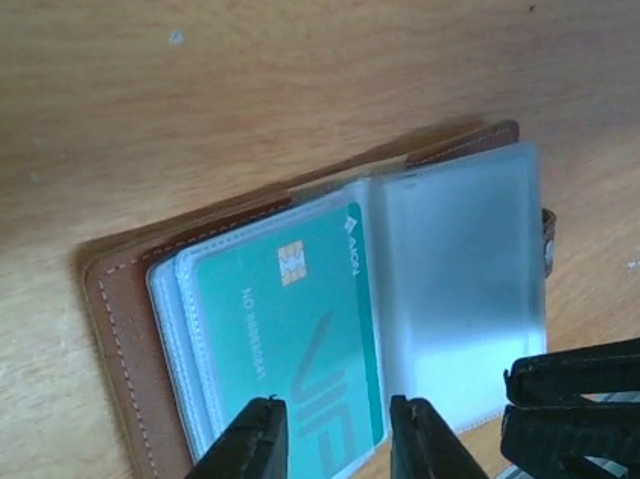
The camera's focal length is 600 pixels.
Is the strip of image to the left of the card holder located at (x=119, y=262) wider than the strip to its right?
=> no
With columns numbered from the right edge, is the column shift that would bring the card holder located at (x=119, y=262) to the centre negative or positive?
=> negative
